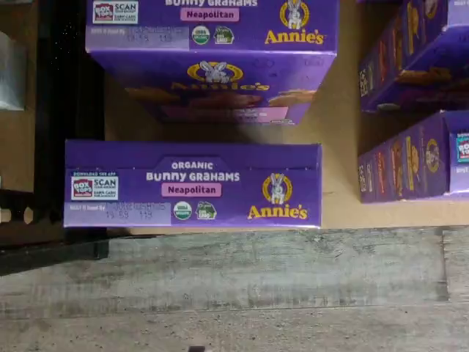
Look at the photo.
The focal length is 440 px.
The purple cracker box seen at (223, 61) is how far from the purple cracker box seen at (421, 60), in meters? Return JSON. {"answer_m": 0.135}
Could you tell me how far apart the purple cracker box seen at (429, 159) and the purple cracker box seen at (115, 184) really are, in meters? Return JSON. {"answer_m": 0.176}
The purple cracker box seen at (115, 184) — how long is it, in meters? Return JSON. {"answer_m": 0.135}
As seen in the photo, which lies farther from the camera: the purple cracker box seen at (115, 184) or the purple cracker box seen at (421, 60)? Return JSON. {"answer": "purple cracker box seen at (421, 60)"}
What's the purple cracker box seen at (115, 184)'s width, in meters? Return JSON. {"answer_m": 0.044}
